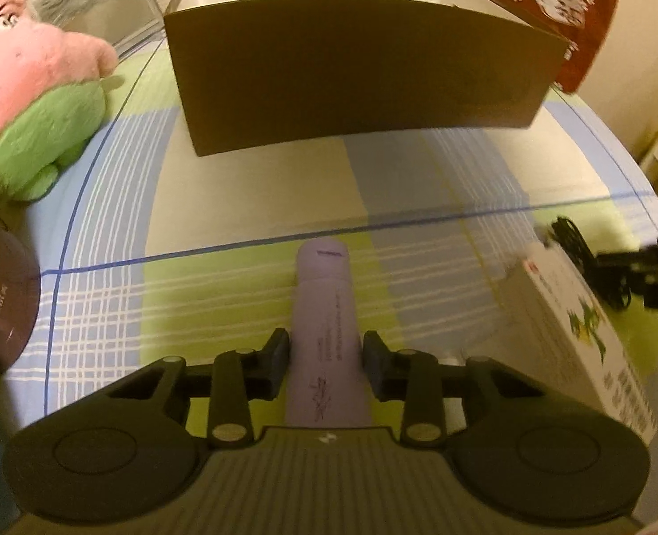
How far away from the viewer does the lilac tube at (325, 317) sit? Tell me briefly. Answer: I'd say 14.3 centimeters.
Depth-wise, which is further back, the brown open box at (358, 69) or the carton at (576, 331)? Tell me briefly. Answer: It's the brown open box.
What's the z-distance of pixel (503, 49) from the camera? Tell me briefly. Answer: About 20.1 centimeters from the camera.
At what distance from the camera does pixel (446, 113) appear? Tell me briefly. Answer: Around 26.0 centimeters.
